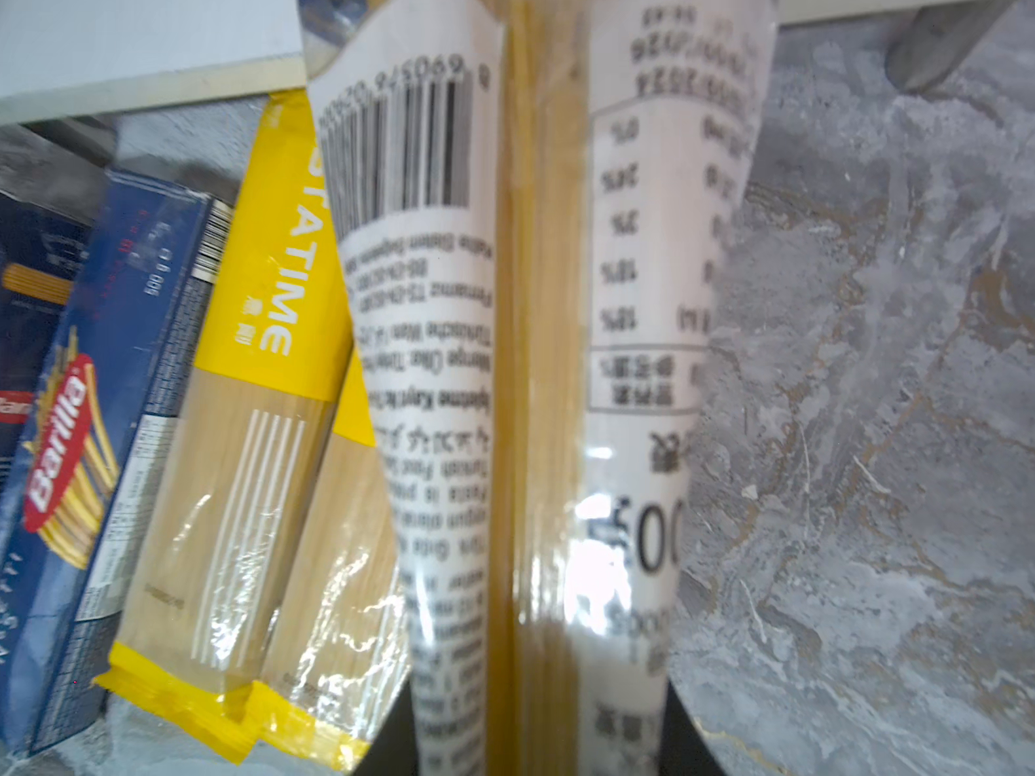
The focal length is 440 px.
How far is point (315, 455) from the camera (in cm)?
21.8
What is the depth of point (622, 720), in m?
0.05
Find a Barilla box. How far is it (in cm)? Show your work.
Pixel: (86, 469)
Opposite edges: (19, 445), (156, 488)
Size in the image = √((156 - 19)² + (488 - 445)²) = 144 px
True size ≈ 7.5 cm
Depth = focal length × true size / size in the image = 440 × 7.5 / 144 = 22.9 cm
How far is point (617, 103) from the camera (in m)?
0.05
